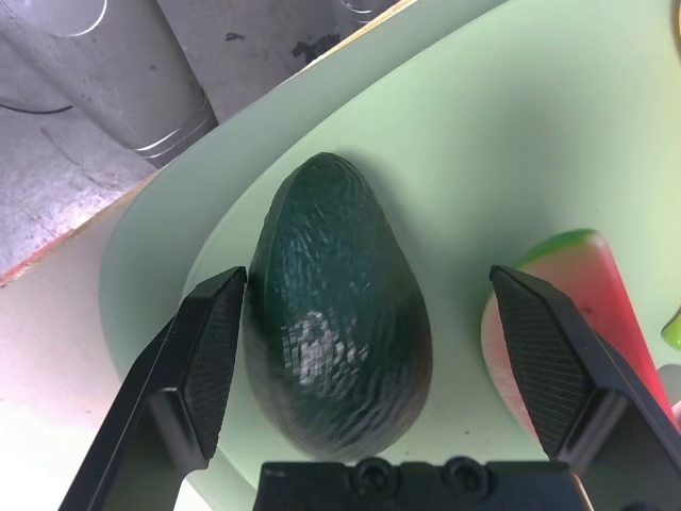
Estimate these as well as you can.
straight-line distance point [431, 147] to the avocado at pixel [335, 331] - 95 millimetres
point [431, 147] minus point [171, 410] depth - 89 millimetres
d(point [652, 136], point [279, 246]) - 181 millimetres
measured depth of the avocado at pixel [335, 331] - 110 millimetres
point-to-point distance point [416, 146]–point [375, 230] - 64 millimetres
